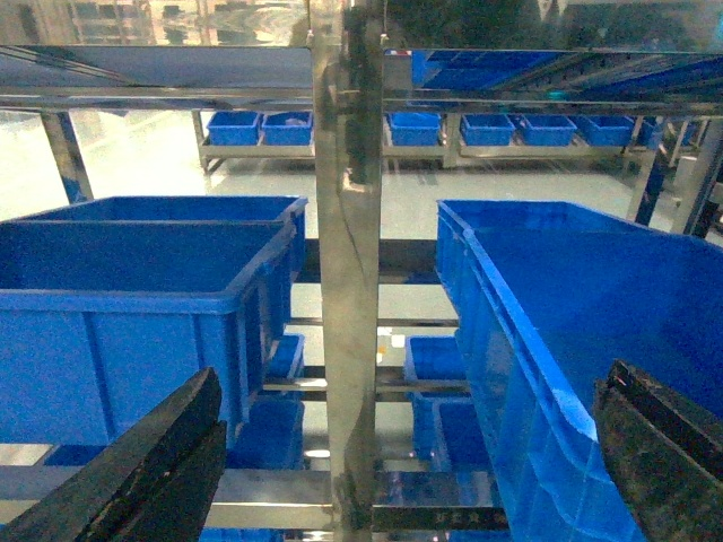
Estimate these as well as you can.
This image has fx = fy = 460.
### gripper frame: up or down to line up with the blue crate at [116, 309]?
down

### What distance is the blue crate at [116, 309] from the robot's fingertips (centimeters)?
38.1 cm

